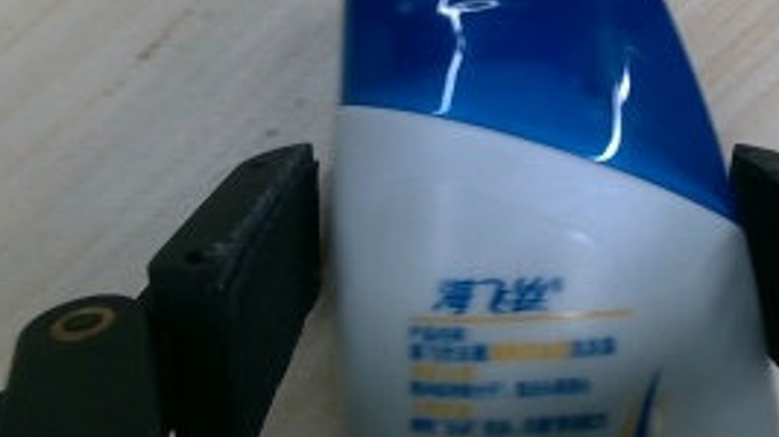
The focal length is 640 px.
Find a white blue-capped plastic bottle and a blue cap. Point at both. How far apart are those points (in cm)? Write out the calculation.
White blue-capped plastic bottle: at (557, 371), depth ≈ 7.1 cm
Blue cap: at (511, 33), depth ≈ 7.5 cm
Offset in the image plane ≈ 3.9 cm
Depth offset = 7.5 − 7.1 = 0.4 cm
Straight-line distance = √(offset in the image plane² + depth offset²) = √(3.9² + 0.4²) = 3.9 cm
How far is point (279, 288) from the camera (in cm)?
7.8
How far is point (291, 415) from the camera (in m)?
0.11
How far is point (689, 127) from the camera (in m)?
0.08
